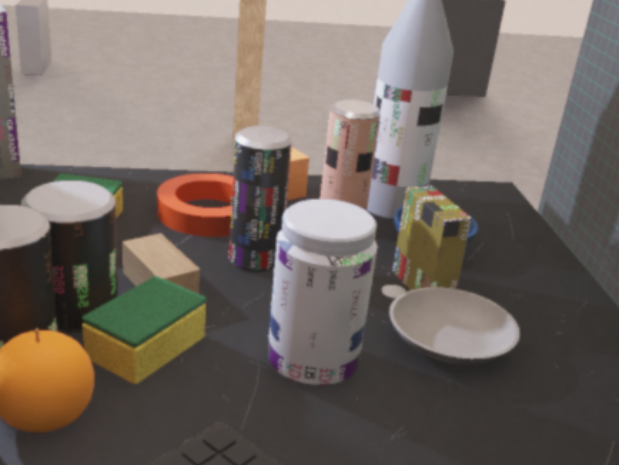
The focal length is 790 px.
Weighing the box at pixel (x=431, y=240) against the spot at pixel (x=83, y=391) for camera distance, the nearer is the spot at pixel (x=83, y=391).
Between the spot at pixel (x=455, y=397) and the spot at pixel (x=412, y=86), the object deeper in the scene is the spot at pixel (x=412, y=86).
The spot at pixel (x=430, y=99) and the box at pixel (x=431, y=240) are 19.8cm apart.
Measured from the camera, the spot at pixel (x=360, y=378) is 63.3cm away.
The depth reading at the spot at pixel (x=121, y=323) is 59.9cm.
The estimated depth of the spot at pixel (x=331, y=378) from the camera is 61.1cm.
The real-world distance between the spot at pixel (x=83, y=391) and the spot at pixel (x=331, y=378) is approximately 19.2cm.
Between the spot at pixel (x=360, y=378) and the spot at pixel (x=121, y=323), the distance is 19.5cm.
